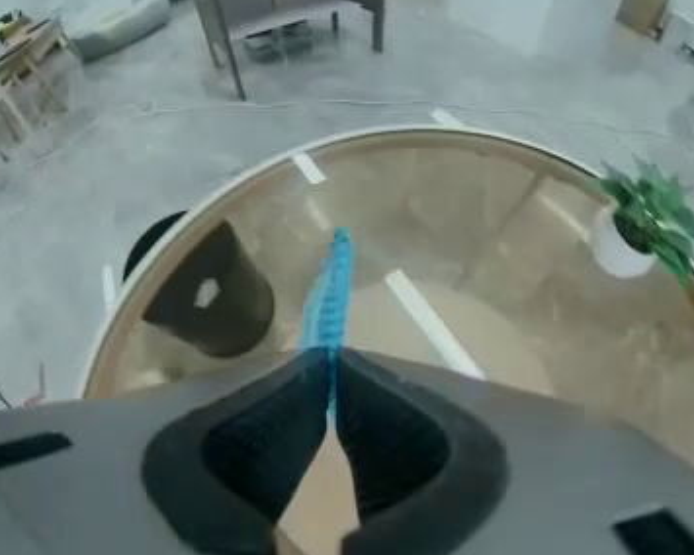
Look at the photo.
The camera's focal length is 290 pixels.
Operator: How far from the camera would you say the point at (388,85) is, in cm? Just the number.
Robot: 101.5
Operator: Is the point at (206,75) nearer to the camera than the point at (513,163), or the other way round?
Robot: point at (513,163)
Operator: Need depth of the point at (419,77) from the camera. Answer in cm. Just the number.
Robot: 104.3
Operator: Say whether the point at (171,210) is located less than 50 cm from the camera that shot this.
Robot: No.
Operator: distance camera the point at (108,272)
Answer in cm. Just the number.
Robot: 69.2
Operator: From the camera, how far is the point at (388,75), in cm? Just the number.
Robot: 104.8
